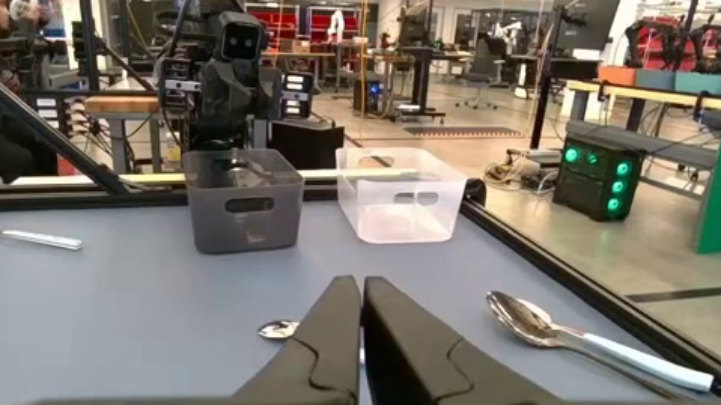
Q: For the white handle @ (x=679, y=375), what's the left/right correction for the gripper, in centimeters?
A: 27.3 cm right.
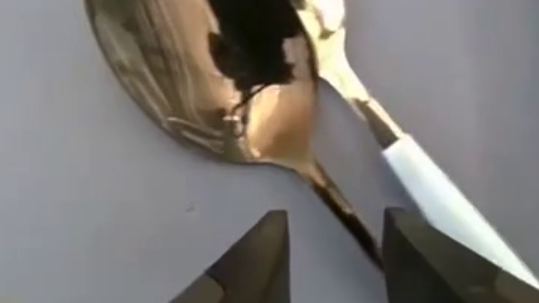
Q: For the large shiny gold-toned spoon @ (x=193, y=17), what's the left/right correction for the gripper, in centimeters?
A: 2.8 cm left.
